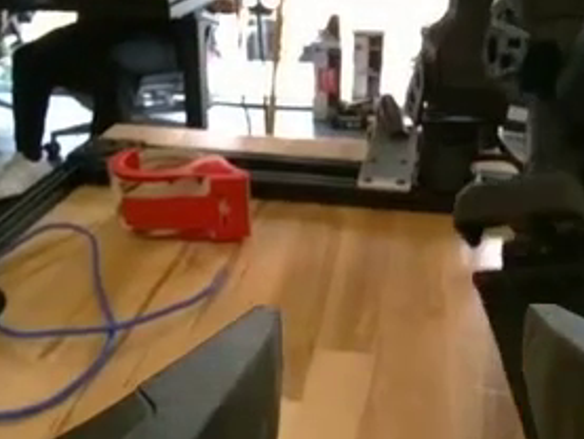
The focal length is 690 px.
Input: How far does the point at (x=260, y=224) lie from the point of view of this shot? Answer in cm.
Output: 63.3 centimeters.
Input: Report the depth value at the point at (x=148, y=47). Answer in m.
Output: 2.701 meters.
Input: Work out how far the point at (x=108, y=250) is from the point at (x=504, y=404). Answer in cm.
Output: 34.7 centimeters.
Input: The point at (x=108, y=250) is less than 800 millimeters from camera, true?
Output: Yes.
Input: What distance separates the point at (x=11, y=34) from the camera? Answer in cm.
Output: 359.1 centimeters.
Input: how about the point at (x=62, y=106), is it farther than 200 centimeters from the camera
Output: Yes.
